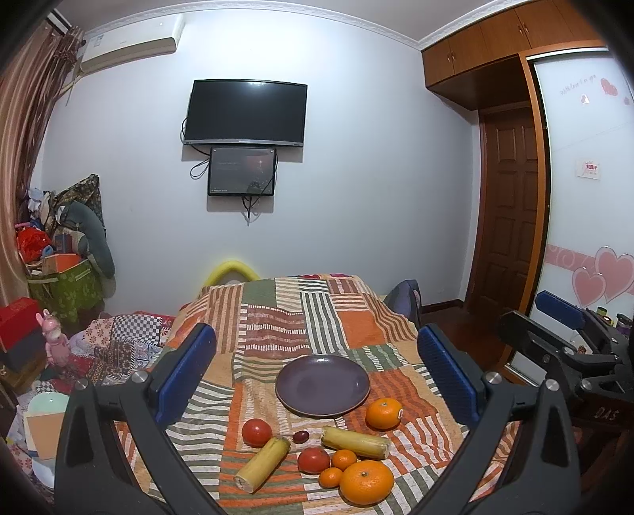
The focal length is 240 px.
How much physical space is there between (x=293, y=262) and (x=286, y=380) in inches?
45.67

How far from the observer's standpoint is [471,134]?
6.102 ft

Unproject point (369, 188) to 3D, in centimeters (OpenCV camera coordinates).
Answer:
(36.2, -47.2, 164.5)

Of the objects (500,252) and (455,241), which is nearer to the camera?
(500,252)

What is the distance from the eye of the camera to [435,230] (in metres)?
1.92

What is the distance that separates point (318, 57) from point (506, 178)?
1.84 m

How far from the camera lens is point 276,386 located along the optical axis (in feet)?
1.44

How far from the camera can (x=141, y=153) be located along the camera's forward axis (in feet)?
3.69

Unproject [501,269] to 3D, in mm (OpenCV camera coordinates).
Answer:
(1635, 126, 1716)

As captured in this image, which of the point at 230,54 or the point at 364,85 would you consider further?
the point at 364,85

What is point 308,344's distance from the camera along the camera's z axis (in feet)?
2.07

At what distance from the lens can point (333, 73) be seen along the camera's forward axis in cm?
137.1

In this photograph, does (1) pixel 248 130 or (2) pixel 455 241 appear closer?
(1) pixel 248 130

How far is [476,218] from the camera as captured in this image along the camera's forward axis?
1.98 metres

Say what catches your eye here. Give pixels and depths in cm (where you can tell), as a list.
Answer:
- big orange (367, 481)
- striped cloth (277, 317): 69.6 cm
- purple plate (322, 385): 45.3 cm
- tiny dark fruit (300, 436): 31.0 cm
- red tomato (314, 460): 24.7 cm

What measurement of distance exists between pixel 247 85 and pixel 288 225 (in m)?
0.95

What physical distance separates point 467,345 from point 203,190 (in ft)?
7.18

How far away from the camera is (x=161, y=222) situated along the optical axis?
50.07 inches
